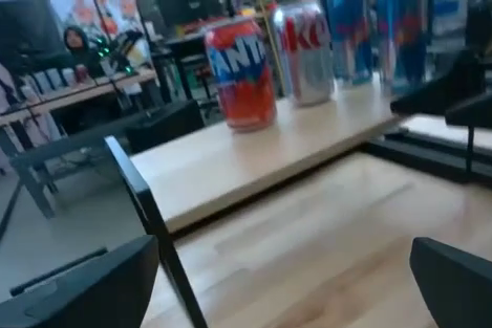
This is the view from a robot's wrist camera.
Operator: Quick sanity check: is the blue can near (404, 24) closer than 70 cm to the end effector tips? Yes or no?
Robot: yes
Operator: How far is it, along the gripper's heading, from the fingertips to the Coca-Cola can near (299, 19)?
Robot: Roughly 13.8 in ahead of the tips.
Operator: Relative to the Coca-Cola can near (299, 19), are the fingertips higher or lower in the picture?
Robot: In the picture, the fingertips appear lower than the Coca-Cola can near (299, 19).
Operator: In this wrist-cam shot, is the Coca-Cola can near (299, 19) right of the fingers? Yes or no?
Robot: yes
